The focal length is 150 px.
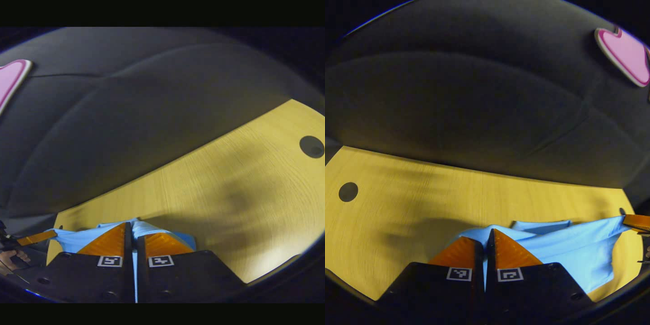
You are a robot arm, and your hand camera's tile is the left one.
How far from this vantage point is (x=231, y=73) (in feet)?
0.600

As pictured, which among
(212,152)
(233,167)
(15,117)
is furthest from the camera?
(212,152)

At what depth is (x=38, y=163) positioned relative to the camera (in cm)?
20.6

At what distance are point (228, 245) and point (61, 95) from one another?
1.096 ft

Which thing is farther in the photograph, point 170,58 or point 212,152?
point 212,152

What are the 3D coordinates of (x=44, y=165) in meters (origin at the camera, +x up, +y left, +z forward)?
(-0.006, 0.233, 0.216)

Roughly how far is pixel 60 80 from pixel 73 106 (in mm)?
50

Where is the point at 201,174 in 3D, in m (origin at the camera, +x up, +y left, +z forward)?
(-0.027, -0.082, 0.291)

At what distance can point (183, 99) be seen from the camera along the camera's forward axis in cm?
20.9

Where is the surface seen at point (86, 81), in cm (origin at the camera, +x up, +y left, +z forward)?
(11.9, 8.9, 13.6)

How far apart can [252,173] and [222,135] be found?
136 millimetres

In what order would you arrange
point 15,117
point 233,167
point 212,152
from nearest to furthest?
point 15,117 → point 233,167 → point 212,152

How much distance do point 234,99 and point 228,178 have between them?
170 millimetres

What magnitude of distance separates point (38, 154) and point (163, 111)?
0.243 metres

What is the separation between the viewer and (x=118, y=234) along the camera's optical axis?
10.1cm

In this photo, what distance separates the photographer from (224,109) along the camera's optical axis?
249 mm

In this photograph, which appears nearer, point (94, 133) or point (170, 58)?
point (170, 58)

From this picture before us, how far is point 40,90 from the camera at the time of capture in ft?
0.370

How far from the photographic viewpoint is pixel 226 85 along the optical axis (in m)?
0.203

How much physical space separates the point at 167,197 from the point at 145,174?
97mm

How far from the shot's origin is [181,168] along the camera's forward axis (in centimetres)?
33.8

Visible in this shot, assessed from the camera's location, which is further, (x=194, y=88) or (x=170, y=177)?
(x=170, y=177)

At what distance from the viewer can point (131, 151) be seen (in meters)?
0.278
